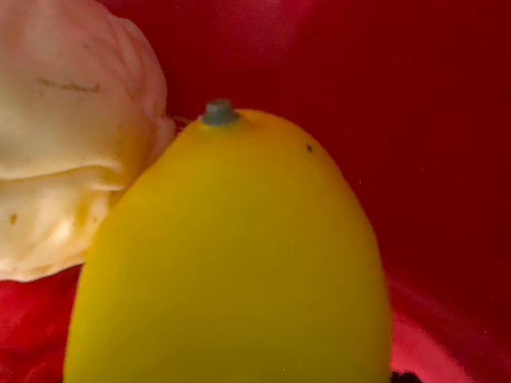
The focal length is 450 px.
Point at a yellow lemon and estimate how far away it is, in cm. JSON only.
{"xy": [227, 359], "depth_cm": 6.5}
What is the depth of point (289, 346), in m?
0.07
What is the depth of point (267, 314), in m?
0.07
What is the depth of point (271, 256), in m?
0.07
